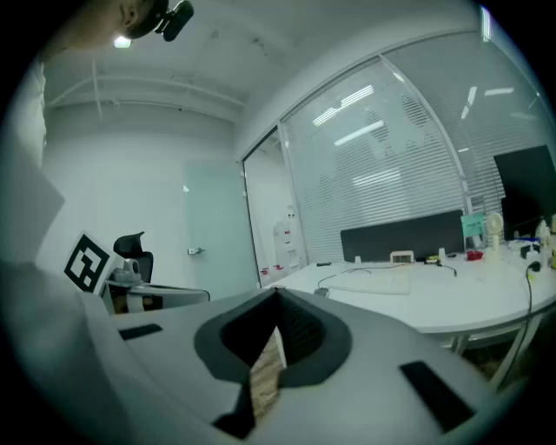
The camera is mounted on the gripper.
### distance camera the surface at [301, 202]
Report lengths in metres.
1.22 metres

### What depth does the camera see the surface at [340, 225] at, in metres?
0.96 metres

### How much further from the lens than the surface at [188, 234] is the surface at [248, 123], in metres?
0.33 metres

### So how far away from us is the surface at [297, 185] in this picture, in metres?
1.25 metres

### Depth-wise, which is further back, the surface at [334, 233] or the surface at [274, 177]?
The surface at [274, 177]

